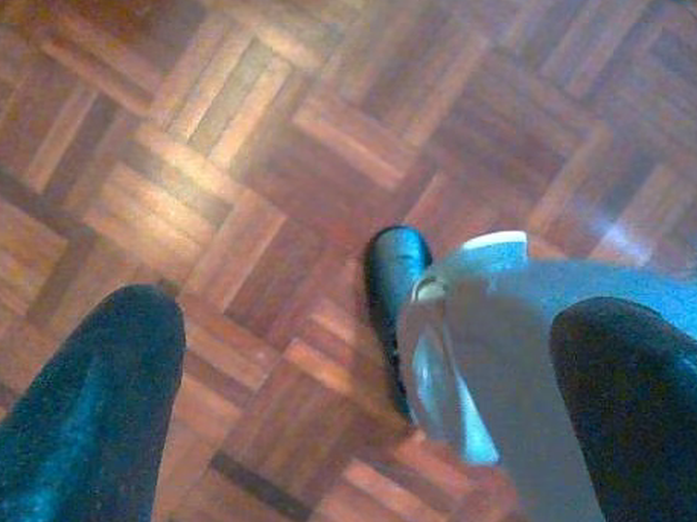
Tell me the distance from the viewpoint to the parquet floor at pixel column 63, row 154.
64.9 centimeters
Estimate the depth separation of pixel column 306, row 117 relative to pixel column 601, row 391.
55.4 centimeters
What's the z-distance of pixel column 323, row 120 from the camera?
64.4 centimeters
How far is pixel column 192, row 507 from where the picture was taken?
69.4 centimeters
How far away from the viewer does pixel column 416, row 22 sit?
64.0 centimeters
How far does the parquet floor at pixel column 63, row 154 sit from pixel column 306, row 117?
26.4 centimeters
Distance of pixel column 254, row 25 relative to pixel column 192, row 507?
53.8 centimeters
Depth estimate for pixel column 72, row 256, please.
65.9 centimeters
